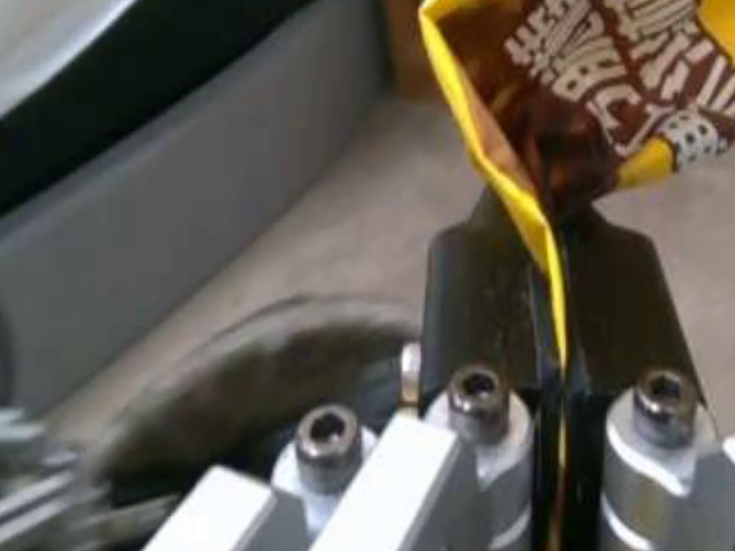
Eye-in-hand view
Q1. For my depth test, please say which of the point at (543, 138) and the point at (27, 167) is the farther object. Answer in a sentence.
A1. Between the point at (543, 138) and the point at (27, 167), the greater distance from the camera belongs to the point at (27, 167).

Q2. Verify: the point at (543, 152) has smaller depth from the camera than the point at (341, 159). Yes or no?
A2. Yes

Q3. closer one? the point at (389, 235) / the point at (699, 324)
Answer in a sentence.
A3. Between the point at (389, 235) and the point at (699, 324), the one that comes first in depth is the point at (699, 324).

Q4. I'm wondering how far the point at (198, 12) is from the point at (389, 235). A rough figure will do. Answer in a sentence.
A4. The direct distance between the point at (389, 235) and the point at (198, 12) works out to 34cm.

Q5. Distance of the point at (27, 167) relative to the point at (543, 138)? A rough figure will do. Answer in a sentence.
A5. The point at (543, 138) and the point at (27, 167) are 89cm apart.

Q6. Guess how far the point at (198, 12) is from the lens. A rough figure will do. Answer in a sentence.
A6. The z-distance from the camera to the point at (198, 12) is 99cm.

